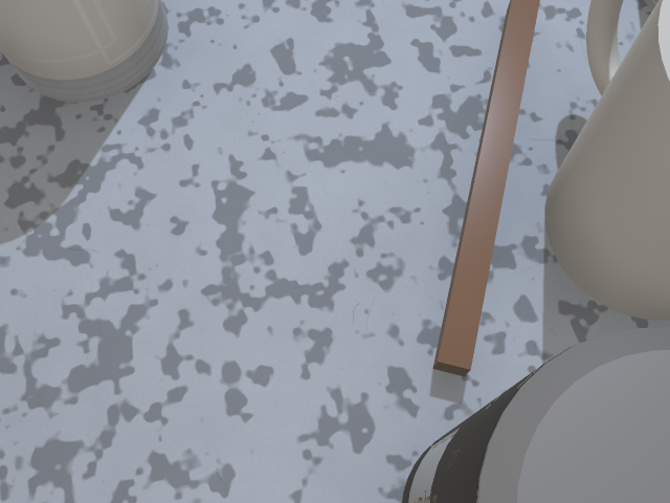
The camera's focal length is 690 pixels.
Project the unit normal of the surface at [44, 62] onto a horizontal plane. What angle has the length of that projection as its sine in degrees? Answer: 90°
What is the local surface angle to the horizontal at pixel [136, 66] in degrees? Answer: 90°
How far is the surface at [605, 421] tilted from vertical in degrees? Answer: 90°
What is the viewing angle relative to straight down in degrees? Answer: 20°
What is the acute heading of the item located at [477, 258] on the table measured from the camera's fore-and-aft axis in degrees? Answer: 16°
